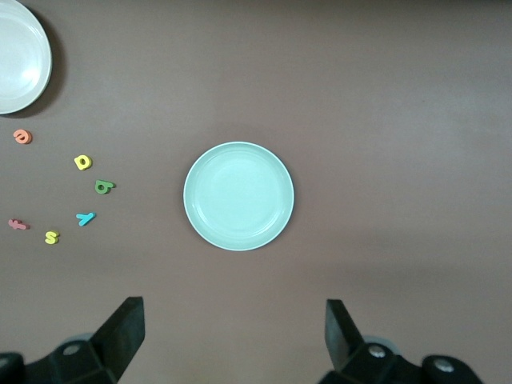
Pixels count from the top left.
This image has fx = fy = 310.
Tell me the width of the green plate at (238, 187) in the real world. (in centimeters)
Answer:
It measures about 19.9 centimeters.
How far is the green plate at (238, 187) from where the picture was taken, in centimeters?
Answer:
I'd estimate 57.6 centimeters.
